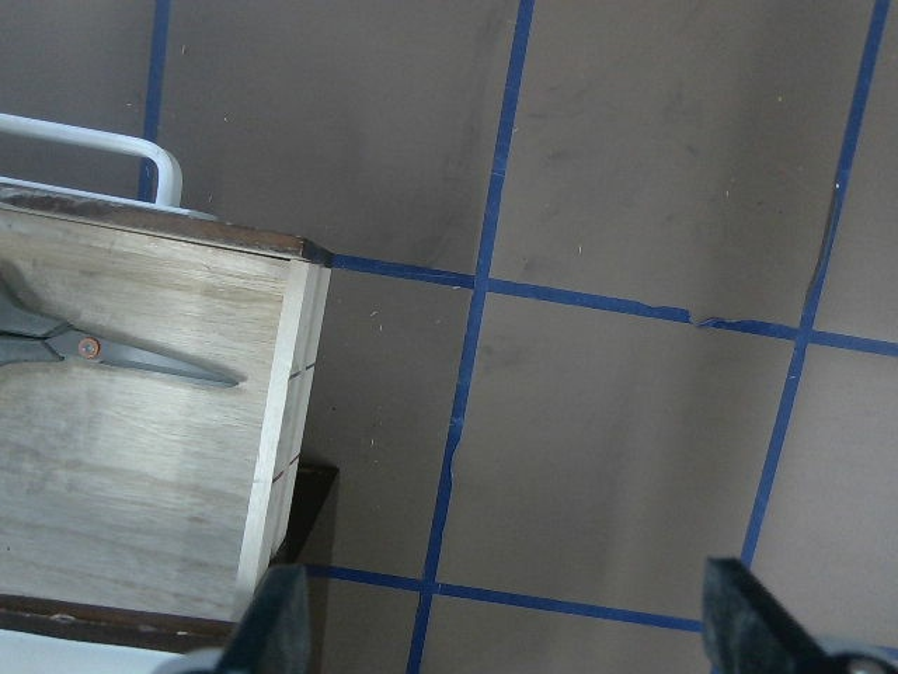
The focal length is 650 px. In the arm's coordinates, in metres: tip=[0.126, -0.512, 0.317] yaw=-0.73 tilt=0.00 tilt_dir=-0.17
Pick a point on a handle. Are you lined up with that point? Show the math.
Handle: pixel (25, 127)
Spot straight below the gripper: (470, 374)
Error right in the image ~ -0.215 m
Error up in the image ~ 0.151 m
Image right, in the arm's axes = (cos(yaw), sin(yaw)) = (cos(-0.73), sin(-0.73)) = (0.745, -0.667)
Image up, in the arm's axes = (-sin(yaw), cos(yaw)) = (0.667, 0.745)
Move = error right * image right + error up * image up = -0.215 * (0.745, -0.667) + 0.151 * (0.667, 0.745) = (-0.059, 0.256) m
New position = tip + move = (0.126, -0.512) + (-0.059, 0.256) = (0.067, -0.256) m
Distance to move = sqrt((-0.059)**2 + 0.256**2) = 0.263 m
Lined up (within 0.02 m)? 0.263 >= 0.02, so no
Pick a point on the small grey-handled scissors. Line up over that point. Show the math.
Small grey-handled scissors: pixel (32, 337)
Spot straight below the gripper: (470, 374)
Error right in the image ~ -0.238 m
Error up in the image ~ 0.046 m
Image right, in the arm's axes = (cos(yaw), sin(yaw)) = (cos(-0.73), sin(-0.73)) = (0.745, -0.667)
Image up, in the arm's axes = (-sin(yaw), cos(yaw)) = (0.667, 0.745)
Move = error right * image right + error up * image up = -0.238 * (0.745, -0.667) + 0.046 * (0.667, 0.745) = (-0.147, 0.193) m
New position = tip + move = (0.126, -0.512) + (-0.147, 0.193) = (-0.021, -0.319) m
Distance to move = sqrt((-0.147)**2 + 0.193**2) = 0.243 m
Lined up to begin with (within 0.02 m)? 0.243 >= 0.02, so no
